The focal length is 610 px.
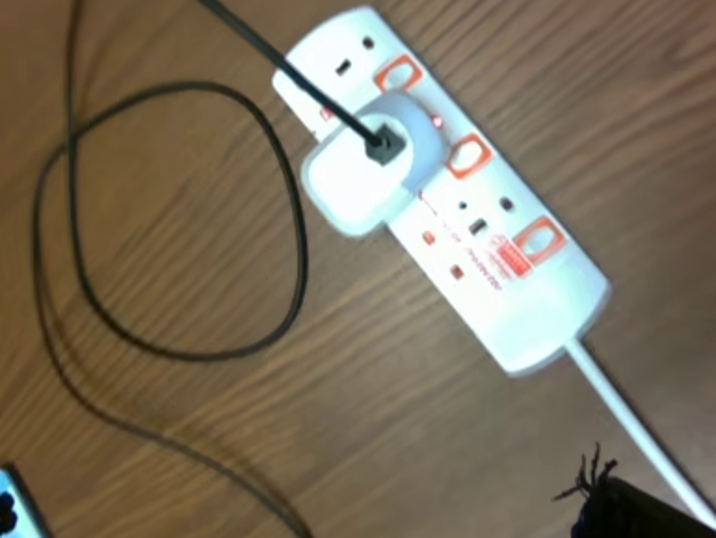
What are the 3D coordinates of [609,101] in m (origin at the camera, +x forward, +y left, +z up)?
(0.314, -0.123, 0.082)

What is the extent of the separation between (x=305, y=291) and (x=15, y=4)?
0.957ft

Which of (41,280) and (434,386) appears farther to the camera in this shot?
(41,280)

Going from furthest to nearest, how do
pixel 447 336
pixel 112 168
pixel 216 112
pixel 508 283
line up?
pixel 112 168 > pixel 216 112 > pixel 447 336 > pixel 508 283

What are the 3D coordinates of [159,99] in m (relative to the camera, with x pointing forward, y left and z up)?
(0.381, 0.129, 0.109)

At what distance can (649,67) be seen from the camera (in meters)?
0.31

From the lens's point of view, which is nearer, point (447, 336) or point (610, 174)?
point (610, 174)

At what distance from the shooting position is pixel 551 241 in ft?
1.00

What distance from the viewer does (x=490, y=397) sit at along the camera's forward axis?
343 millimetres

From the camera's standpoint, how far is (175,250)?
388 millimetres

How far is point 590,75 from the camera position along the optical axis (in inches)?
12.41

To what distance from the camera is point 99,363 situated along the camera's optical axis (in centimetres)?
41.3

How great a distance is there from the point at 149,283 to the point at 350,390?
0.501 ft

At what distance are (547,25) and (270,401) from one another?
0.26 m

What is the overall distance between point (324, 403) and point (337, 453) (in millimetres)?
32

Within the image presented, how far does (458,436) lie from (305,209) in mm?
158

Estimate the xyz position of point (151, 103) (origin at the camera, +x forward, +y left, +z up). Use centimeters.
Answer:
(38.3, 13.5, 10.8)

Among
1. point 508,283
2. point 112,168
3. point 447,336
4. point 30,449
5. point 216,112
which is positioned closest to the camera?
point 508,283

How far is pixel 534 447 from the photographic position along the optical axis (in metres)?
0.34

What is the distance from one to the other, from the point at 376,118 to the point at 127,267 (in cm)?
21.4

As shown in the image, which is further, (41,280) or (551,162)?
(41,280)

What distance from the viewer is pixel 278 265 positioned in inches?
14.54

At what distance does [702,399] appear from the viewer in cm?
31.5
